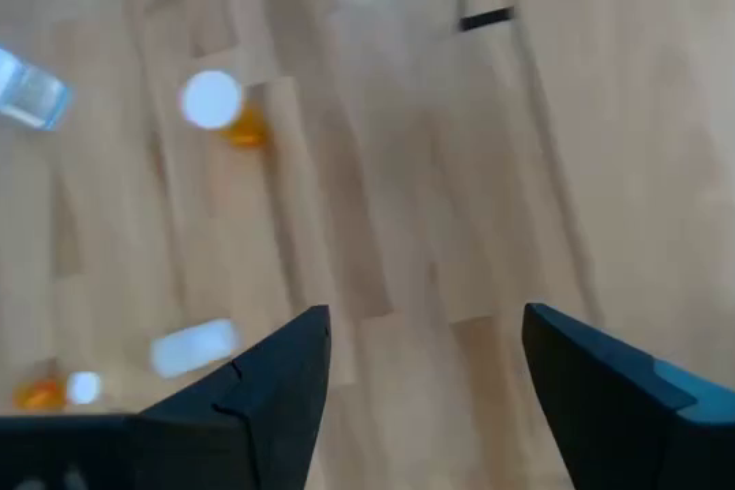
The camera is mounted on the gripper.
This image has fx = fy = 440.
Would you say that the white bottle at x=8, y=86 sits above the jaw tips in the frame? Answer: yes
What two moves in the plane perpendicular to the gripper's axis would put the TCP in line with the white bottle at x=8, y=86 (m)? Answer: 0.323 to the left, 0.053 up
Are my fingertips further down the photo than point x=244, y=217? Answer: yes
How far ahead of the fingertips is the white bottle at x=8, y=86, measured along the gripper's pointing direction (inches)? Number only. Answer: 11.1
